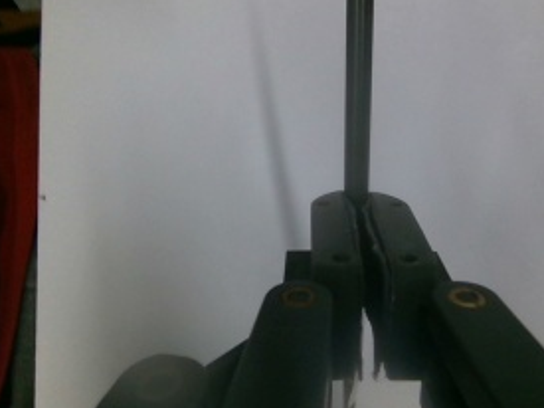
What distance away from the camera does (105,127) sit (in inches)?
7.94

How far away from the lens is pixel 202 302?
6.98 inches

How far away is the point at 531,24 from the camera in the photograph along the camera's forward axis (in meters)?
0.190

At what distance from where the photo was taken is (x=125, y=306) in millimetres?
181

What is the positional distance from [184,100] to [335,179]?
0.256 ft

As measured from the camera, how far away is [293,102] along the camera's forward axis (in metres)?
0.194

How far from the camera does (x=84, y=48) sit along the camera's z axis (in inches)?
8.40

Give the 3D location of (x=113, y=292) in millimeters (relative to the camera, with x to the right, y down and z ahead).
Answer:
(-64, 36, 183)

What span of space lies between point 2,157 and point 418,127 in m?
0.231

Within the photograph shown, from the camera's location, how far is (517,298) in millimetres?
162

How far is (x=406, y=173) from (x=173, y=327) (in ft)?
0.378

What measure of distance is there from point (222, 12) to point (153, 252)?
118 millimetres

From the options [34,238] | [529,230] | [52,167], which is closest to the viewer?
[529,230]

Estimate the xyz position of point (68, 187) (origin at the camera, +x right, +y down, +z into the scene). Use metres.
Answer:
(-0.088, -0.007, 0.197)

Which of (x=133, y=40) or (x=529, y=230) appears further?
(x=133, y=40)

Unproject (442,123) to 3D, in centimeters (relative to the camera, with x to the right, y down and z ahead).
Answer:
(7.6, -3.6, 18.4)

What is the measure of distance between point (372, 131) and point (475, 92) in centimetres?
5.1

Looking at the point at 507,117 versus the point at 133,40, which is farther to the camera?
the point at 133,40

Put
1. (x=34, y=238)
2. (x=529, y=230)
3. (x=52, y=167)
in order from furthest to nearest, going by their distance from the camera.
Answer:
(x=34, y=238)
(x=52, y=167)
(x=529, y=230)

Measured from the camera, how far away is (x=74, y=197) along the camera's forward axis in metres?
0.195

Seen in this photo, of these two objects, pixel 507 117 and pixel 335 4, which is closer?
pixel 507 117

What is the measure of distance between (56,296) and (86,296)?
1.2cm

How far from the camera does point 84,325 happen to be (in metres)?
0.181
